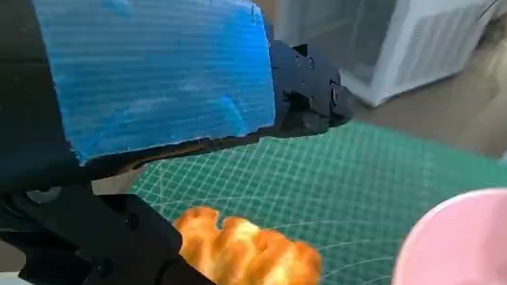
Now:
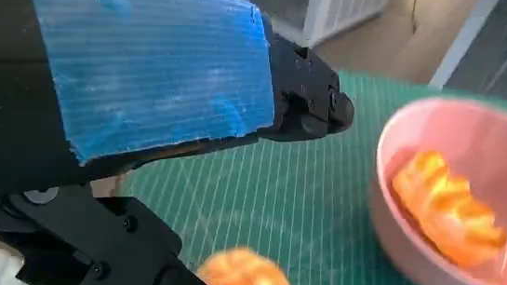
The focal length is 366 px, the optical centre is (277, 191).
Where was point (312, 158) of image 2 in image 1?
[326, 237]
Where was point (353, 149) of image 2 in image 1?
[385, 232]
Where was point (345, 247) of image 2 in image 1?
out of view
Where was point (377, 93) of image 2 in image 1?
[428, 162]
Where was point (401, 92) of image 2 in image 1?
[460, 164]
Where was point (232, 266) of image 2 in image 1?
out of view
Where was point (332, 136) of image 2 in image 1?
[359, 211]
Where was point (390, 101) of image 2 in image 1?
[444, 173]
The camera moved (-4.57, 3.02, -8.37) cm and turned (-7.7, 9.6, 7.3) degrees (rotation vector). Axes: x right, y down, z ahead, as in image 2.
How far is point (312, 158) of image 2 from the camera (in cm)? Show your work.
In image 1: (326, 237)
Lens distortion: small
Without the rotation = (326, 237) rotated by (7.7, -9.6, -7.3) degrees = (267, 185)
Parallax in x = 267 - 312 = -45 px
Pixels from centre = 267 - 277 = -10 px
Depth = (focal length * move right - pixels from centre * move ahead) / parallax = (366 * (-4.57) - (-10) * (-8.37)) / (-45) = (-1672.62 - 83.7) / (-45) = -1756.32 / (-45) = 39.0 cm
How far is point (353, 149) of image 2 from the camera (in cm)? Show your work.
In image 1: (385, 232)
Lens distortion: small
Without the rotation = (385, 232) rotated by (7.7, -9.6, -7.3) degrees = (322, 172)
Parallax in x = 322 - 353 = -31 px
Pixels from centre = 322 - 277 = 45 px
Depth = (focal length * move right - pixels from centre * move ahead) / parallax = (366 * (-4.57) - 45 * (-8.37)) / (-31) = (-1672.62 - (-376.65)) / (-31) = -1295.97 / (-31) = 41.8 cm
